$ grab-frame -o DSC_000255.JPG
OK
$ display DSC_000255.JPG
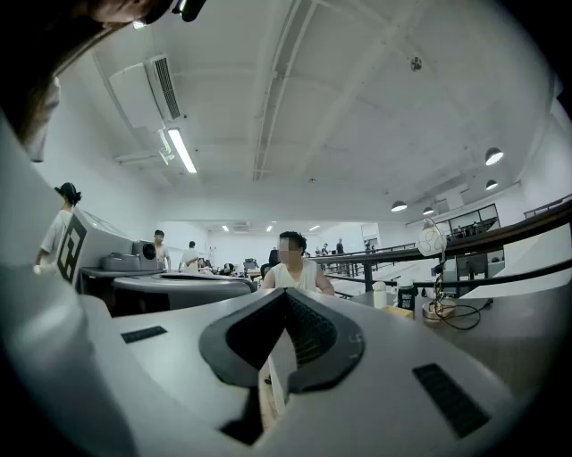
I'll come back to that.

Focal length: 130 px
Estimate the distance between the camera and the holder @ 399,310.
~1.1 ft
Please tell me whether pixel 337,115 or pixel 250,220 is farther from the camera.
pixel 250,220
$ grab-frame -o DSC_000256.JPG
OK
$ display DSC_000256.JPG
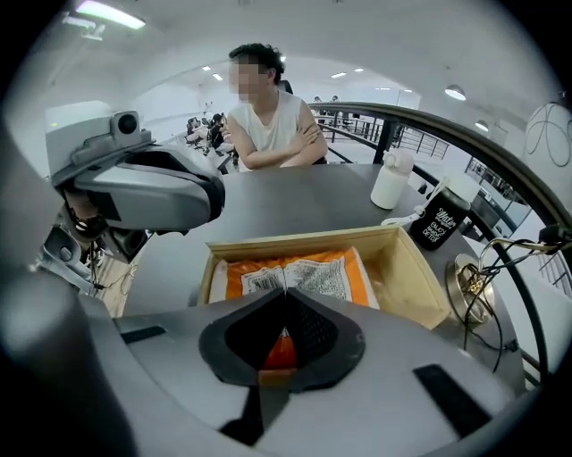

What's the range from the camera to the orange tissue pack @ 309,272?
~0.4 ft
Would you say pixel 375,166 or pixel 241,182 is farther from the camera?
pixel 375,166
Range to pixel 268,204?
~1.0 ft
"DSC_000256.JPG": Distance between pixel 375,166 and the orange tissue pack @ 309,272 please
~1.9 ft
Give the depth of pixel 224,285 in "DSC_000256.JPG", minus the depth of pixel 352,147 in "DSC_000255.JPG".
-9.0 ft
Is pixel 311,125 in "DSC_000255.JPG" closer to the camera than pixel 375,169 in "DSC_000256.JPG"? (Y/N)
N
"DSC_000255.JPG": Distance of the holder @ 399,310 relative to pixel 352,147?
~11.6 ft
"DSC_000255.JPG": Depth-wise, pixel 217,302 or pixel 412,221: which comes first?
pixel 217,302
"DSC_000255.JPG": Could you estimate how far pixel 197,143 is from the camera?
~7.7 ft
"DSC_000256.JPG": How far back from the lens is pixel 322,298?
~0.3 ft
